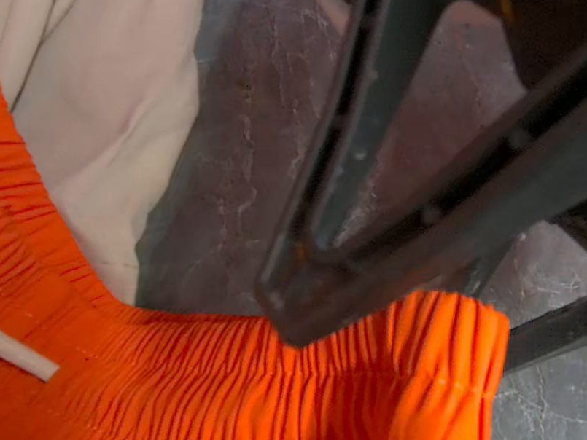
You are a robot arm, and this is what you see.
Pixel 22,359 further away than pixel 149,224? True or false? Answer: False.
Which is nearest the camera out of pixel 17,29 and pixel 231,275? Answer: Pixel 231,275.
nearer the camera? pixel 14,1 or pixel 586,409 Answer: Pixel 586,409.
